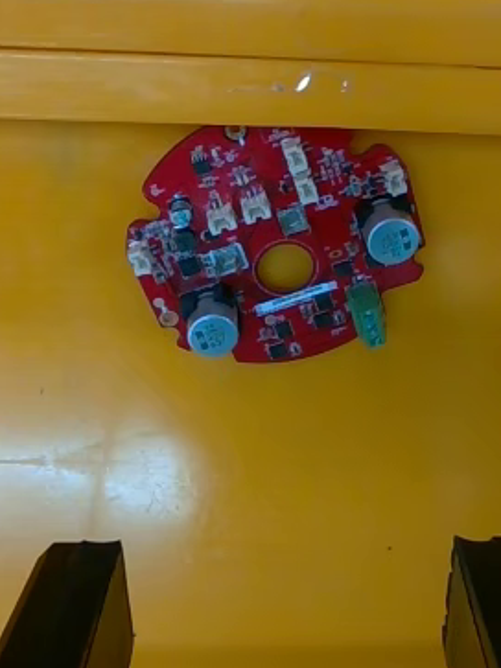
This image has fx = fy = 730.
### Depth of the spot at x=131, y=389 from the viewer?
0.263 m

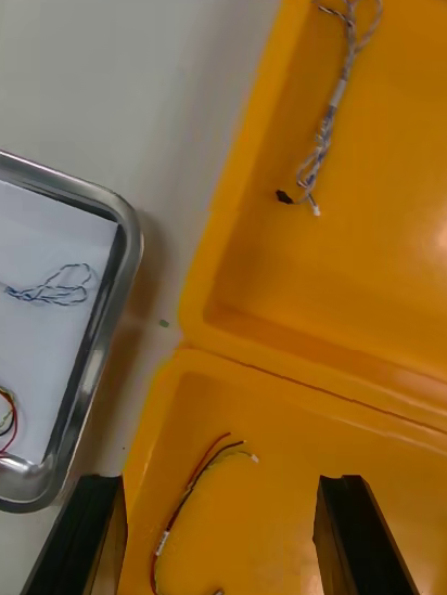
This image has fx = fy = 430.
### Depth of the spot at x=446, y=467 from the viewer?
0.350 m

